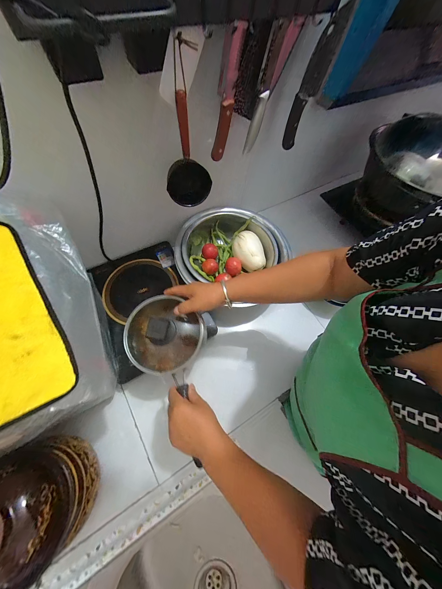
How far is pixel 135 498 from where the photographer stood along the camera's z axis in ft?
1.504

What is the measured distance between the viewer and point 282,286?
0.366 metres

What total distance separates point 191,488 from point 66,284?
510 mm

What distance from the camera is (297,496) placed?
0.942ft

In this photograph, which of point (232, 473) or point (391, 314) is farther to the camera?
point (232, 473)

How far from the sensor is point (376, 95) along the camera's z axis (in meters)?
0.563

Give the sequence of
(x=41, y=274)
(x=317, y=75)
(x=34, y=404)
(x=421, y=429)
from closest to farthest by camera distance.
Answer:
(x=421, y=429) < (x=34, y=404) < (x=41, y=274) < (x=317, y=75)

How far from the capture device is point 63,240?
0.361 metres

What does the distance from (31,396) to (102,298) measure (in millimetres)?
360

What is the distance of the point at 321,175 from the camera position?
85.2 cm

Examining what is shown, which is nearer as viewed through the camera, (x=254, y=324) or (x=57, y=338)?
(x=57, y=338)

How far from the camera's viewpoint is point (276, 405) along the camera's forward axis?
0.549 m

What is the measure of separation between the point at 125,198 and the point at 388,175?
736 mm

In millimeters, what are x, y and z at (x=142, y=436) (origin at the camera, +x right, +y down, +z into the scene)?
(-195, 353, 499)

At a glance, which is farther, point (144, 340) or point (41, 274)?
point (144, 340)

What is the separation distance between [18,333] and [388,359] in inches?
16.69

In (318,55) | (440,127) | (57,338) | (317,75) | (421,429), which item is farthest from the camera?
(440,127)

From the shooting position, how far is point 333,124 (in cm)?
60.9

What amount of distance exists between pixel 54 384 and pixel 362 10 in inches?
28.78

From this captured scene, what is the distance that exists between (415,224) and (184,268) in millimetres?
465

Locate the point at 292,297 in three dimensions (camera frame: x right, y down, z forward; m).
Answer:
(0.133, 0.004, 0.372)

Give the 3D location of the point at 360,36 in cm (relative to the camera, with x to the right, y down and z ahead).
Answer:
(26.5, -49.3, 38.4)

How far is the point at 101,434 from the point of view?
1.621ft
